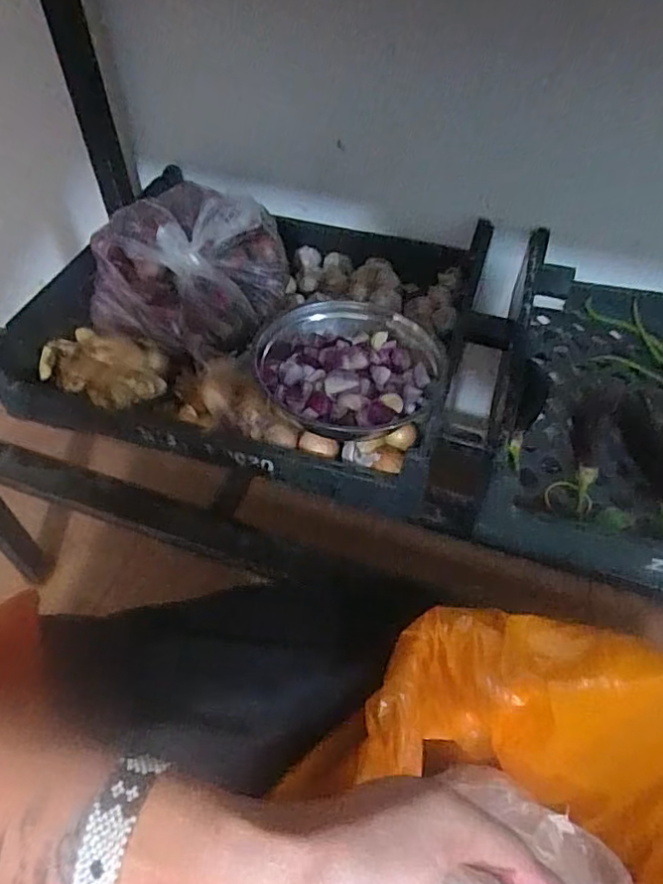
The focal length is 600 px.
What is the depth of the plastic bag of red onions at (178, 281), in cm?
83.1
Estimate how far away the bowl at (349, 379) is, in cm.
73.7
